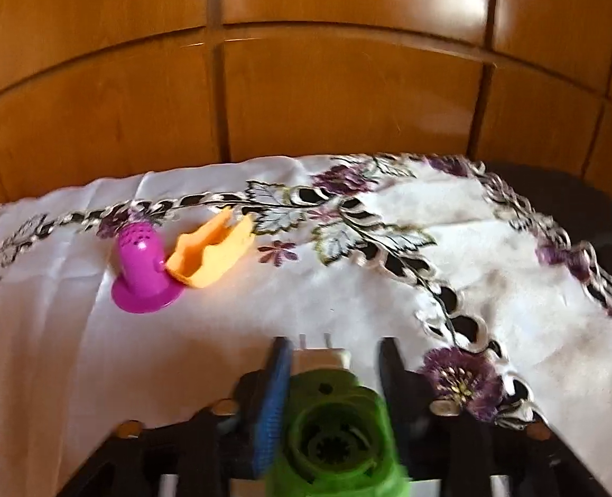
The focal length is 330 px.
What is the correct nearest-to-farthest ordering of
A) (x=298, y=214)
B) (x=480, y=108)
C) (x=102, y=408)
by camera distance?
(x=102, y=408), (x=298, y=214), (x=480, y=108)

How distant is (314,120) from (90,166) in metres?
0.318

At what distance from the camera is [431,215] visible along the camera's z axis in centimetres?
27.1

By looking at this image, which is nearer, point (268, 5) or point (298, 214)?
point (298, 214)

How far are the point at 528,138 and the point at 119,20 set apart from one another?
0.666 m

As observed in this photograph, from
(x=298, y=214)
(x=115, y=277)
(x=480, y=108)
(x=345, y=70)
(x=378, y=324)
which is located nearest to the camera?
(x=378, y=324)

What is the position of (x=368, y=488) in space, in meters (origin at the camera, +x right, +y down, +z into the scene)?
(0.017, 0.069, 0.074)

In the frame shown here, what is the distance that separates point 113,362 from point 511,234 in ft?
1.042

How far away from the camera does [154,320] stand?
0.175 meters

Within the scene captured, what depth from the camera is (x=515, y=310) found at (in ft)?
0.587

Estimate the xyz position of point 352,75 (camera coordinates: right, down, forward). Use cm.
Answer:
(5.6, -22.4, 37.5)

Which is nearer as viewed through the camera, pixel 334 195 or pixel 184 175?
pixel 334 195

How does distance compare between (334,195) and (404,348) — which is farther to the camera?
(334,195)

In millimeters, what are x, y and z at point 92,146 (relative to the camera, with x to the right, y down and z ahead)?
(-291, -140, 356)

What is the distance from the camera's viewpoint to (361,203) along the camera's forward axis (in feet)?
0.930

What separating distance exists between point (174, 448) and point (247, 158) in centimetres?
39.5

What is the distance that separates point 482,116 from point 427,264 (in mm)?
365

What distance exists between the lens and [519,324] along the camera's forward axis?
17.0cm

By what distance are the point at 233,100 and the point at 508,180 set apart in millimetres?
362

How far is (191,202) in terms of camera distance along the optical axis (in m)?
0.285

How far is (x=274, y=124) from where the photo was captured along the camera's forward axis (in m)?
0.399

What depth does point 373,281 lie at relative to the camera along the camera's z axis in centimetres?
20.5

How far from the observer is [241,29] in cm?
31.9
